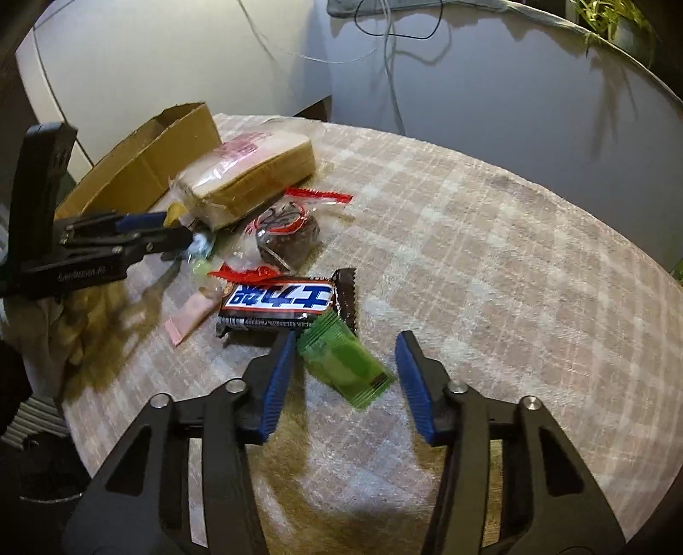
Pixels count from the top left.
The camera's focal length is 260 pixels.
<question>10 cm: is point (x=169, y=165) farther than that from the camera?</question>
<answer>yes</answer>
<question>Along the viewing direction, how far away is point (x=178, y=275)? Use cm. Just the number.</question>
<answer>16.9</answer>
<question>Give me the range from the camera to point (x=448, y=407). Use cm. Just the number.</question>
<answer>6.5</answer>
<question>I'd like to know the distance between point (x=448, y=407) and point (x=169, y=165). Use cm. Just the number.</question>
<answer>31.8</answer>
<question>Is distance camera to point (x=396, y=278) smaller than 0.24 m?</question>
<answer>yes</answer>
